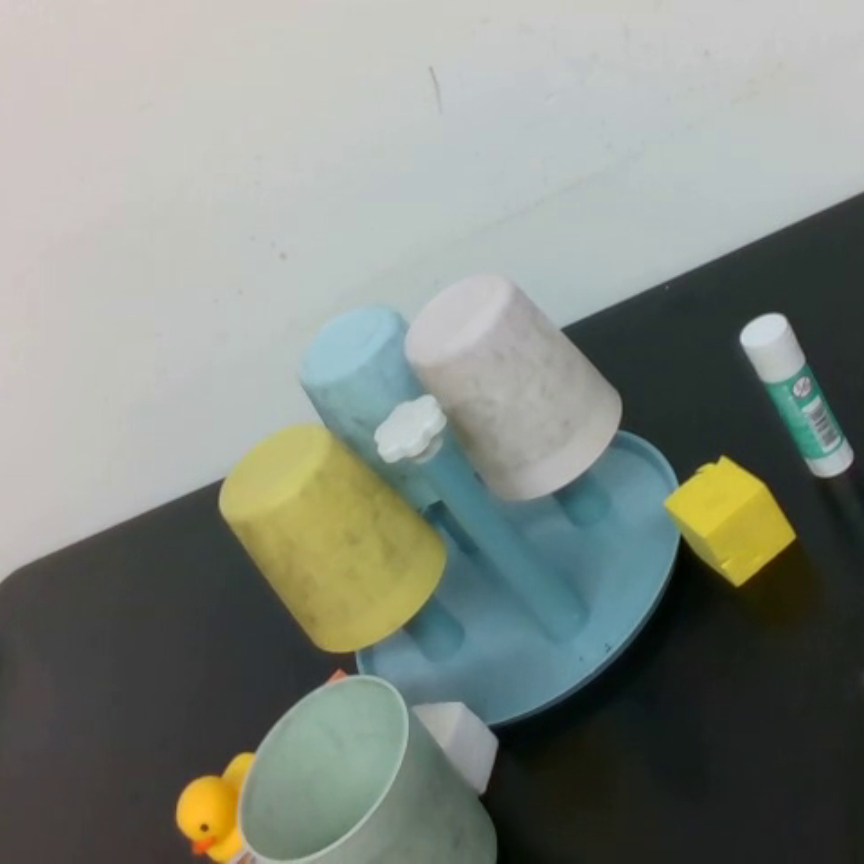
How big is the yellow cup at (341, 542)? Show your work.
True size ≈ 8.2 cm
Edge pixels: (265, 439), (402, 624)
Size in the image = sqrt((402 - 265)^2 + (624 - 439)^2) = 230 px
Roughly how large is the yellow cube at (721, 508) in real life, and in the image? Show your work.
True size ≈ 4.1 cm
Edge pixels: (693, 476), (767, 562)
Size in the image = sqrt((767 - 693)^2 + (562 - 476)^2) = 113 px
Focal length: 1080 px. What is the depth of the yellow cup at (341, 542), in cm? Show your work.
Distance from the camera = focal length * true size / size in the image = 1080 * 8.2 / 230 = 38.5 cm
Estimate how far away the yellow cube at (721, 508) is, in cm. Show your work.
Distance from the camera = focal length * true size / size in the image = 1080 * 4.1 / 113 = 39.2 cm
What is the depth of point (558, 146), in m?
0.526
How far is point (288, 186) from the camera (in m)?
0.555
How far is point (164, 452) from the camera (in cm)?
69.1
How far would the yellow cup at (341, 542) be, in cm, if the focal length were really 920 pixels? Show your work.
Distance from the camera = focal length * true size / size in the image = 920 * 8.2 / 230 = 32.8 cm
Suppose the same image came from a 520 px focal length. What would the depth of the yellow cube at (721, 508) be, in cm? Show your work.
Distance from the camera = focal length * true size / size in the image = 520 * 4.1 / 113 = 18.9 cm
